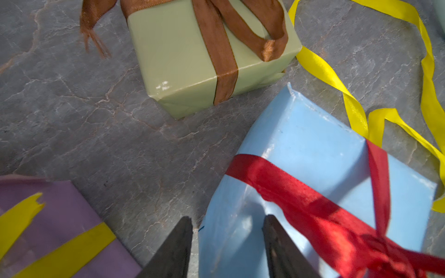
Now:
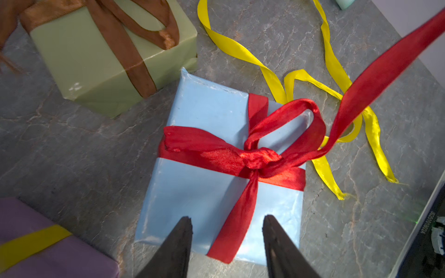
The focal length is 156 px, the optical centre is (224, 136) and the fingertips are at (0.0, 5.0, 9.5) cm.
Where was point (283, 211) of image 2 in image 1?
out of view
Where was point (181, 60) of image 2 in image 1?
[270, 73]
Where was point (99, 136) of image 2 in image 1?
[159, 135]
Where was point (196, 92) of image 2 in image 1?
[304, 117]
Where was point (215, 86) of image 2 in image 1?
[329, 117]
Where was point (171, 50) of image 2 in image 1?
[269, 62]
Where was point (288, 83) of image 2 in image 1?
[376, 122]
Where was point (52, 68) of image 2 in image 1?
[144, 59]
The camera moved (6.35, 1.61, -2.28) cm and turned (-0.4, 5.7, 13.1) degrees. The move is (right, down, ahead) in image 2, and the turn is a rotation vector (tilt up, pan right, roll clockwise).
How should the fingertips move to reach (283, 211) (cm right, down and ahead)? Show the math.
Same point in image 1: out of view, so can't triangulate
Estimated depth ≈ 12.4 cm
Right of the camera ≈ 4.7 cm
Down from the camera ≈ 5.5 cm
Offset = (right, down, depth) - fingertips = (4.7, 5.5, 12.4) - (0.0, 5.0, 9.5) = (4.7, 0.5, 2.9) cm
Between the fingers? no
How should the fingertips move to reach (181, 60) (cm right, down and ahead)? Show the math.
Same point in image 1: (270, 73)
Lens distortion: small
Without the rotation = (270, 73) rotated by (0.4, -5.7, -13.1) degrees = (239, 66)
Parallax in x = 239 - 181 = 58 px
Pixels from centre = 239 - 224 = 15 px
Depth = (focal length * move right - pixels from centre * move ahead) / parallax = (156 * 6.35 - 15 * (-2.28)) / 58 = (990.6 - (-34.2)) / 58 = 1024.8 / 58 = 17.7 cm
Right of the camera ≈ -4.8 cm
Down from the camera ≈ -8.2 cm
Offset = (right, down, depth) - fingertips = (-4.8, -8.2, 17.7) - (0.0, 5.0, 9.5) = (-4.8, -13.2, 8.2) cm
Between the fingers? no
